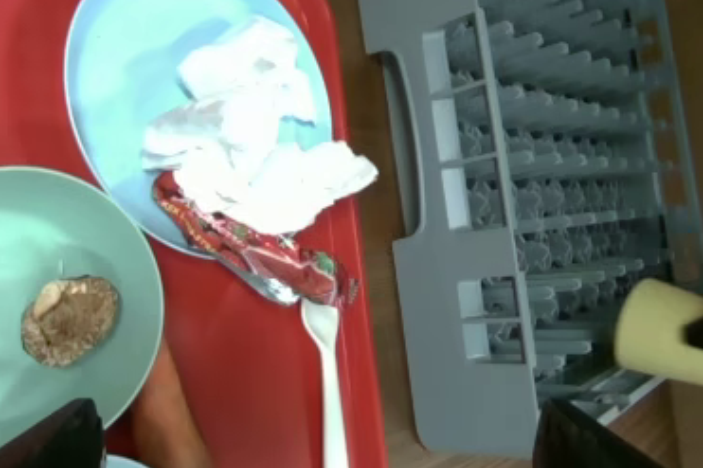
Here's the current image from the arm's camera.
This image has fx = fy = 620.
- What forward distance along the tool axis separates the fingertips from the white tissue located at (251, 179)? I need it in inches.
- 10.0 inches
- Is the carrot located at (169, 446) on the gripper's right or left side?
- left
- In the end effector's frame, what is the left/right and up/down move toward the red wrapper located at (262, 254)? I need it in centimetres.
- 3.6 centimetres to the left, 10.7 centimetres down
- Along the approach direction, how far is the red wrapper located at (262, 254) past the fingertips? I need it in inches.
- 9.4 inches
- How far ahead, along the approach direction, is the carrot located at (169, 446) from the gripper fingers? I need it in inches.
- 5.7 inches
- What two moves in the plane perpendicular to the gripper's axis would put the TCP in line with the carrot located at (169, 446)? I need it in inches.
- 2.9 inches to the left, 6.3 inches down
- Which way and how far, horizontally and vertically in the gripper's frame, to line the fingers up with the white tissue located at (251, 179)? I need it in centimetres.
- 4.2 centimetres to the left, 6.6 centimetres down
